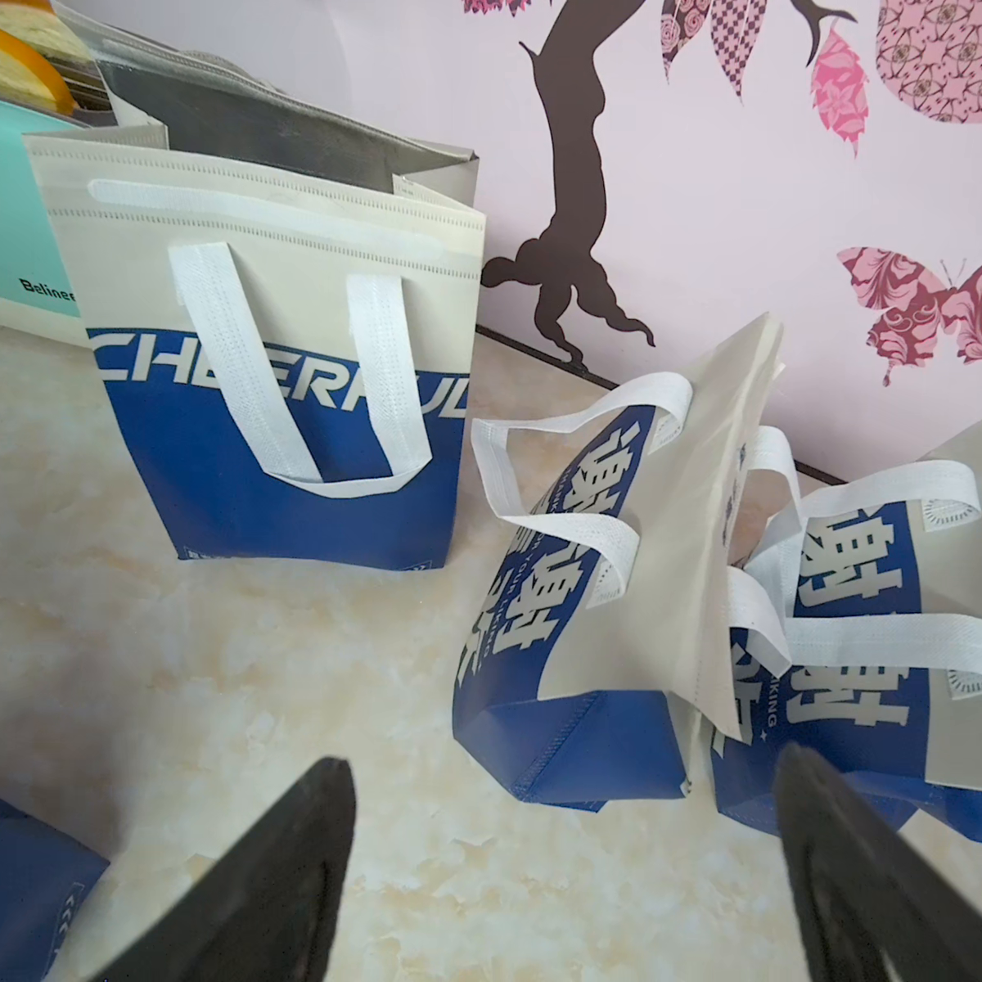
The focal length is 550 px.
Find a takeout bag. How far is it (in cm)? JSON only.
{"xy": [281, 295], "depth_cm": 28.3}
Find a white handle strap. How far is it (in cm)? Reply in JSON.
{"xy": [204, 263], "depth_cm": 26.5}
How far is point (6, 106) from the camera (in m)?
0.370
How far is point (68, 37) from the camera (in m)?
0.418
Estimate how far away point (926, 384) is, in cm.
53.5
